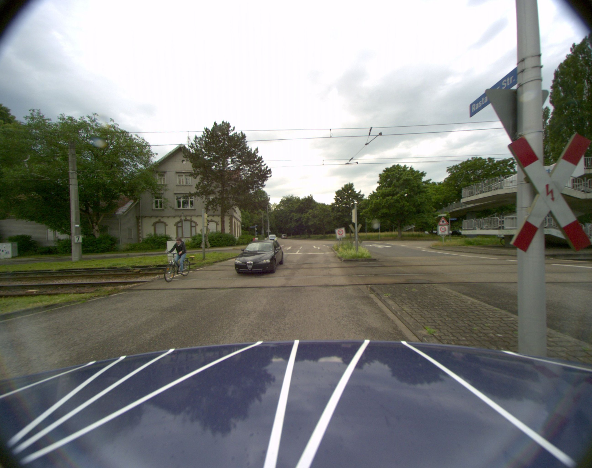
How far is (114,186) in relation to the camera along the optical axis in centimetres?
2136

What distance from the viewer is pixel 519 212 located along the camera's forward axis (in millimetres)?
16049

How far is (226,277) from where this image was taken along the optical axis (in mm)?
9026

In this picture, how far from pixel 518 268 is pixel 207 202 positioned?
108 ft

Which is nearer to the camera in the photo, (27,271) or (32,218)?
(27,271)

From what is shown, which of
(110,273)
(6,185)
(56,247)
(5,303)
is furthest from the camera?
(56,247)

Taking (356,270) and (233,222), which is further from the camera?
(233,222)

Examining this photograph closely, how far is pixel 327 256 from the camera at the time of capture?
12338mm

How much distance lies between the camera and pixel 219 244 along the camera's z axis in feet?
90.5

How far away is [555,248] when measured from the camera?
504 inches

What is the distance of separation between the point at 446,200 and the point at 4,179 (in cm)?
6430

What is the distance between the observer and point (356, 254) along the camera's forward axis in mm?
12297

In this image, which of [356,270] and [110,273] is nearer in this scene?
[356,270]

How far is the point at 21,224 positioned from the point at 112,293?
31.5m

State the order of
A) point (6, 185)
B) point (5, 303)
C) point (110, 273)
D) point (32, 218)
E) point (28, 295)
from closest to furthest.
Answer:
point (5, 303) → point (28, 295) → point (110, 273) → point (6, 185) → point (32, 218)

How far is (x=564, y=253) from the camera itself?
1155cm

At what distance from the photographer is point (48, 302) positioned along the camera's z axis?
5689mm

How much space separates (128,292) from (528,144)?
9853 millimetres

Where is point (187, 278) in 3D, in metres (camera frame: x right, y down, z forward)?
(-4.78, 1.85, 9.03)

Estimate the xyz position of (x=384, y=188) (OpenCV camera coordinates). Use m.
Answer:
(14.70, -8.07, 34.94)

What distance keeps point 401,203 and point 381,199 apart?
317cm

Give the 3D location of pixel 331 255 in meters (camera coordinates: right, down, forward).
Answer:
(2.12, 1.19, 12.77)

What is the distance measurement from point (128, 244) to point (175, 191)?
9.49 metres
